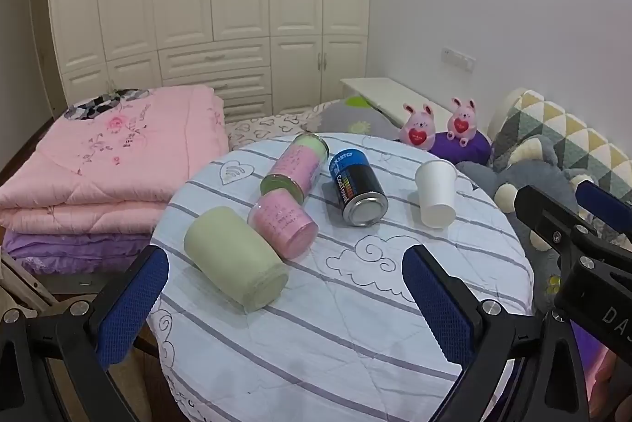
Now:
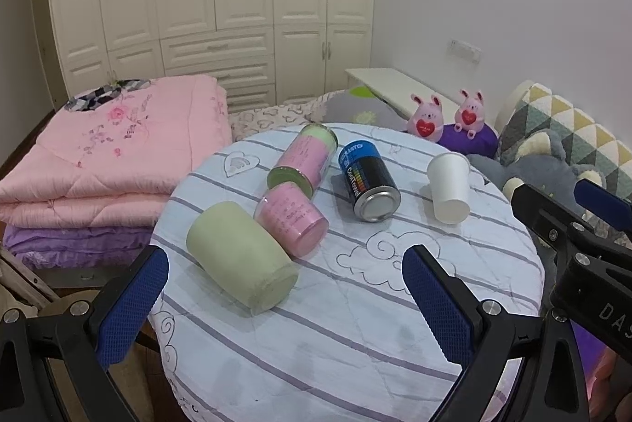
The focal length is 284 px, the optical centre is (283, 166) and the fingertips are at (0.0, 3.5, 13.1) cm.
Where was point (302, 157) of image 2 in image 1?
[293, 165]
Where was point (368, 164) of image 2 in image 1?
[357, 171]
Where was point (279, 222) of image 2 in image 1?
[270, 226]
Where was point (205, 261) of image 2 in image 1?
[201, 262]
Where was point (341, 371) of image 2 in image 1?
[330, 366]
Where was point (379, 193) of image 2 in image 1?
[367, 199]
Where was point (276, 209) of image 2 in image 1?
[268, 214]
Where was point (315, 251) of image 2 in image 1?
[305, 254]
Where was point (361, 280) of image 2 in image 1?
[349, 281]
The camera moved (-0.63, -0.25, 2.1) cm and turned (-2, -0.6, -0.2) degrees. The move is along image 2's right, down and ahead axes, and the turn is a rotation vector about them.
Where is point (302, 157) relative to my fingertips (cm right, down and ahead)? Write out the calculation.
In image 1: (293, 165)
Lens distortion: small
Corrected for the turn = (293, 165) rotated by (2, 0.6, 0.2) degrees = (296, 155)
Shift in x = 296 − 302 = -6 px, too small to triangulate
Depth by eye ≈ 37.9 cm
Right of the camera = (x − centre x) × depth ÷ focal length = (302 − 283) × 37.9 ÷ 284 = 2.5 cm
Down from the camera = (y − centre y) × depth ÷ focal length = (157 − 166) × 37.9 ÷ 284 = -1.2 cm
Offset = (right, down, depth) − fingertips = (2.5, -1.2, 37.9) − (0.0, 3.5, 13.1) = (2.5, -4.7, 24.8) cm
Between the fingers? no
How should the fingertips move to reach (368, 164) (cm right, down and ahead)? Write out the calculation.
In image 1: (357, 171)
Lens distortion: small
Corrected for the turn = (357, 171) rotated by (2, 0.6, 0.2) degrees = (360, 161)
Shift in x = 360 − 368 = -8 px, too small to triangulate
Depth by eye ≈ 36.9 cm
Right of the camera ≈ 11.4 cm
Down from the camera ≈ -0.3 cm
Offset = (right, down, depth) − fingertips = (11.4, -0.3, 36.9) − (0.0, 3.5, 13.1) = (11.4, -3.8, 23.8) cm
Between the fingers? no
